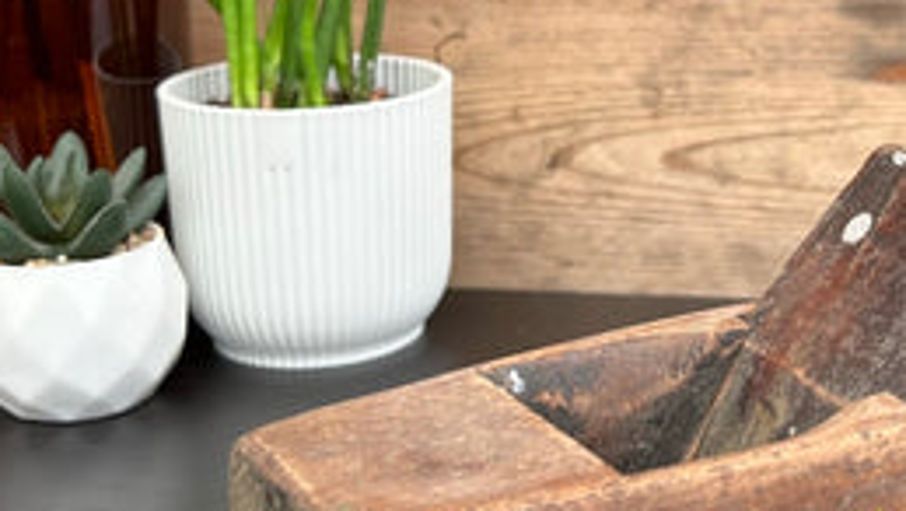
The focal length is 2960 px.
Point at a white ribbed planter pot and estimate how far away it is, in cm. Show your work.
Position in the image: (313, 215)
Opposite edges: (169, 194), (449, 232)
Size in the image = sqrt((449 - 169)^2 + (232 - 194)^2) = 283 px
True size: about 7.4 cm
Distance from the camera = focal length * true size / size in the image = 2960 * 7.4 / 283 = 77.4 cm
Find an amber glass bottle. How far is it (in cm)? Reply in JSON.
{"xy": [5, 5], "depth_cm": 78.5}
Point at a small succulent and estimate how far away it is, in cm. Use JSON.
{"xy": [61, 204], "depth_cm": 74.6}
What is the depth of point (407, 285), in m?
0.790
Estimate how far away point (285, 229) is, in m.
0.771
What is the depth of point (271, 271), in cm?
77.5
